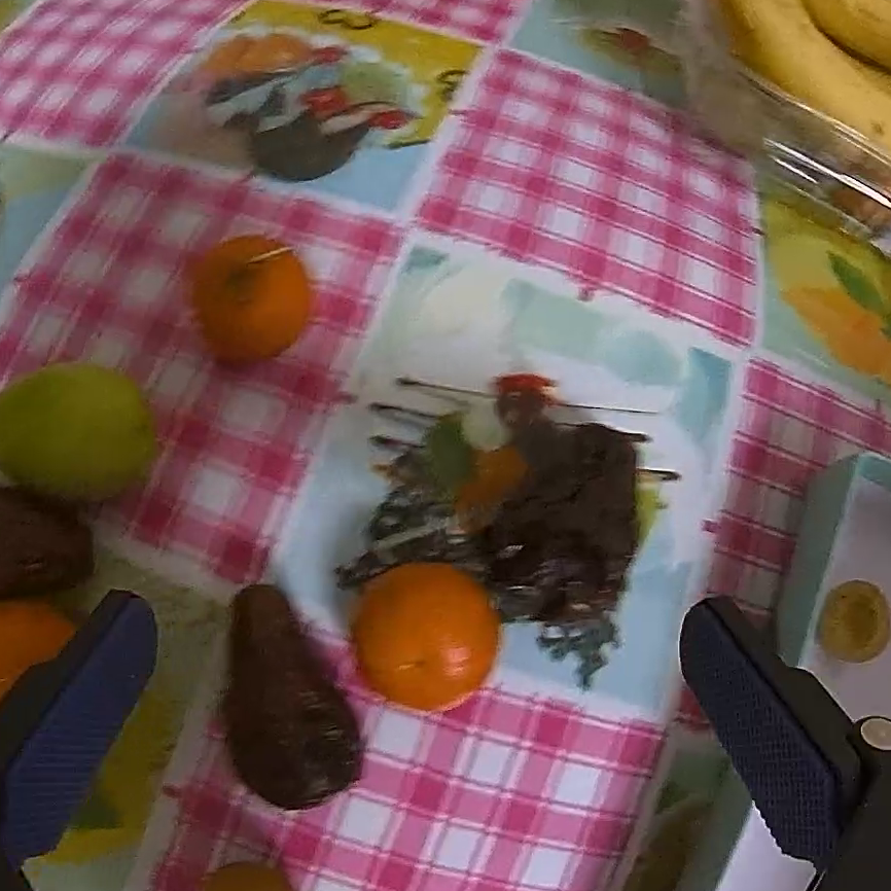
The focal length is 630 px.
<question>Should I tell a person facing the camera to turn to their right from the green fruit located at (73, 431) to find the orange located at (428, 627)?</question>
<answer>no</answer>
<question>Sorting by position in the frame with the highest in the image listed first, which of the green fruit located at (73, 431) or the tangerine located at (4, 640) comes first?</question>
<answer>the green fruit</answer>
<question>True or false: from the camera, it is false that the tangerine located at (4, 640) is right of the orange located at (428, 627)?</question>
<answer>true</answer>
